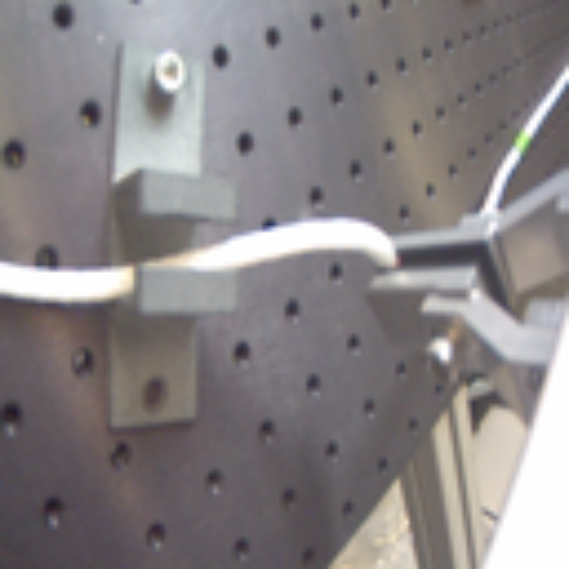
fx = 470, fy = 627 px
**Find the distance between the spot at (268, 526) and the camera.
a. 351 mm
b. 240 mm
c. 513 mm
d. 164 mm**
d

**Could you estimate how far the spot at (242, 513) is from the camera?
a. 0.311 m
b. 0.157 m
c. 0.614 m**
b

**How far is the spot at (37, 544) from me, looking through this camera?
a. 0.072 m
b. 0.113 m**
b

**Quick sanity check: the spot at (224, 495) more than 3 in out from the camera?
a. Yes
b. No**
a

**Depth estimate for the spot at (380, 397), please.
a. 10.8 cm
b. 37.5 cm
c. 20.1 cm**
c

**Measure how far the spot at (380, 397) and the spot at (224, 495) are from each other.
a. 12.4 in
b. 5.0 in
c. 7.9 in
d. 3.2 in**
d

